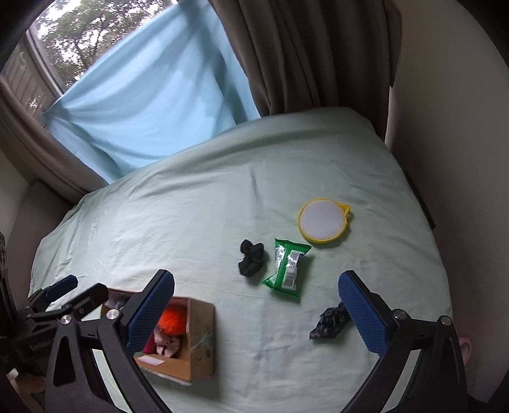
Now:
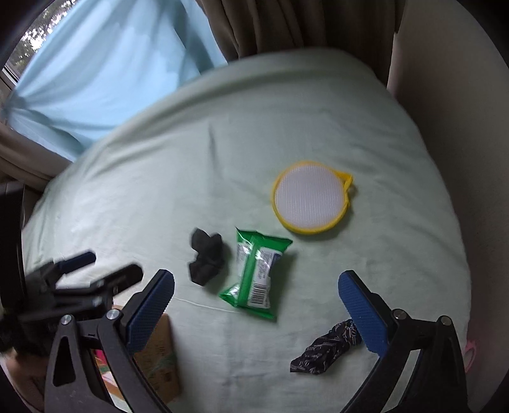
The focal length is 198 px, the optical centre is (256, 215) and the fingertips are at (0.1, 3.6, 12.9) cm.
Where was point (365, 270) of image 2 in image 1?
[359, 266]
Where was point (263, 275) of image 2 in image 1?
[292, 266]
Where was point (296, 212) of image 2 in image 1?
[313, 230]
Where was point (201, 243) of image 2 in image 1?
[248, 248]
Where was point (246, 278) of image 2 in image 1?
[281, 269]
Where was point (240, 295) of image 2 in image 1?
[277, 280]
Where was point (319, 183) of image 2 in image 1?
[328, 211]
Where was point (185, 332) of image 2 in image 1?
[228, 316]
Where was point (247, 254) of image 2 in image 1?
[281, 255]
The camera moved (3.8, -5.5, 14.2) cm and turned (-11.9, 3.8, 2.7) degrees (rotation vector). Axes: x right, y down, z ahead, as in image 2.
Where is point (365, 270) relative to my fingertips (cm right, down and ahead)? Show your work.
Match in image 1: (359, 266)
Lens distortion: large, but it mostly cancels out here
Corrected for the turn = (359, 266) rotated by (11.9, -3.8, -2.7) degrees = (341, 219)
Disparity in y = 219 - 270 = -51 px
Pixels from centre = 219 - 215 = 4 px
Depth = (focal length × move down - pixels from centre × move ahead) / disparity = (198 × (-5.5) - 4 × 14.2) / (-51) = (-1089 - 56.8) / (-51) = -1145.8 / (-51) = 22.5 cm
Right of the camera ≈ 14.3 cm
Down from the camera ≈ 7.2 cm
Offset = (right, down, depth) - fingertips = (14.3, 7.2, 22.5) - (0.1, 3.6, 12.9) = (14.2, 3.6, 9.6) cm
Between the fingers? no
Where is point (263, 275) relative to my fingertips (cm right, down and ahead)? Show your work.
Match in image 1: (292, 266)
Lens distortion: small
Corrected for the turn = (292, 266) rotated by (11.9, -3.8, -2.7) degrees = (279, 222)
Disparity in y = 222 - 275 = -53 px
Pixels from centre = 222 - 215 = 7 px
Depth = (focal length × move down - pixels from centre × move ahead) / disparity = (198 × (-5.5) - 7 × 14.2) / (-53) = (-1089 - 99.4) / (-53) = -1188.4 / (-53) = 22.4 cm
Right of the camera ≈ 0.8 cm
Down from the camera ≈ 7.1 cm
Offset = (right, down, depth) - fingertips = (0.8, 7.1, 22.4) - (0.1, 3.6, 12.9) = (0.7, 3.5, 9.5) cm
Between the fingers? no
